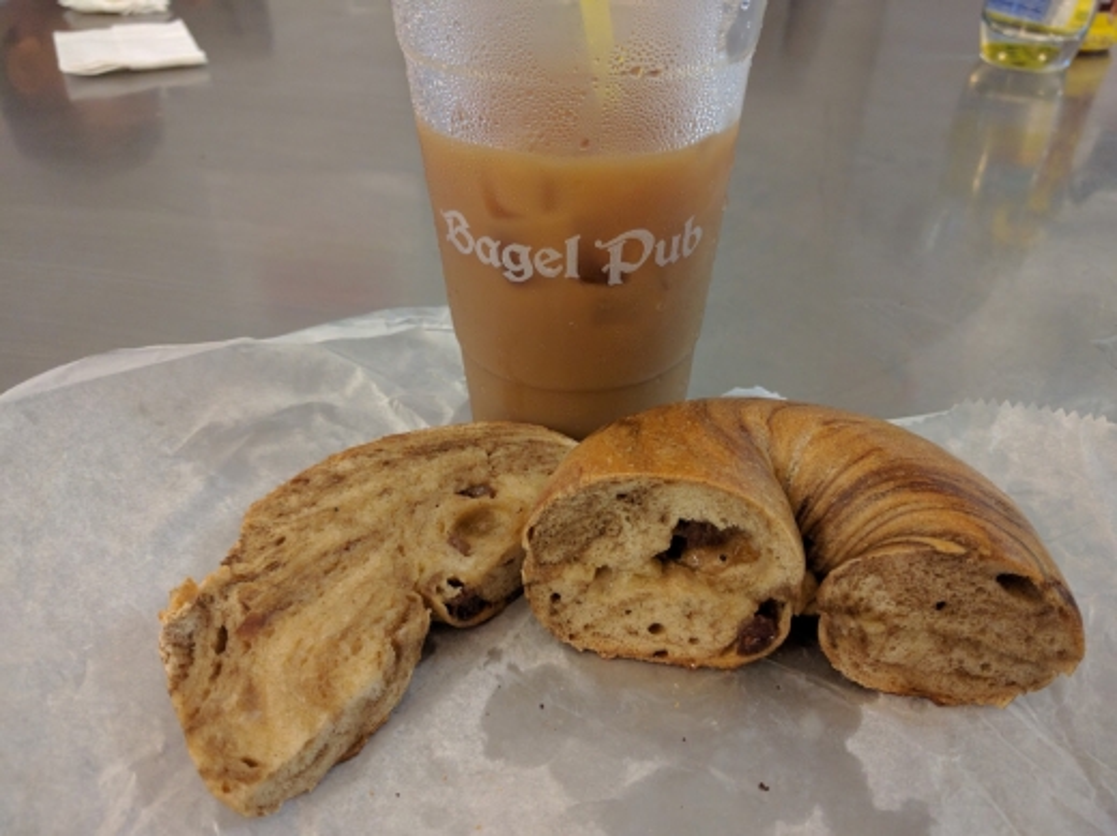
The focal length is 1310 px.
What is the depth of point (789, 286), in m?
0.64
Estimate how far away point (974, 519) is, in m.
0.40
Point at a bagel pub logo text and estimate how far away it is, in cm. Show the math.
Pixel: (568, 254)
Endpoints: (454, 248), (692, 252)
Span in the image = √((692 − 454)² + (252 − 248)²) = 238 px
Actual span ≈ 8.0 cm
Distance = focal length × actual span / span in the image = 1310 × 8.0 / 238 = 44.0 cm
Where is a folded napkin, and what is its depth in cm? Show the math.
Pixel: (127, 48)
Endpoints: (59, 52), (196, 44)
Span in the image = √((196 − 59)² + (52 − 44)²) = 137 px
Actual span ≈ 8.9 cm
Distance = focal length × actual span / span in the image = 1310 × 8.9 / 137 = 85.1 cm
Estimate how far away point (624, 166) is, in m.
0.42
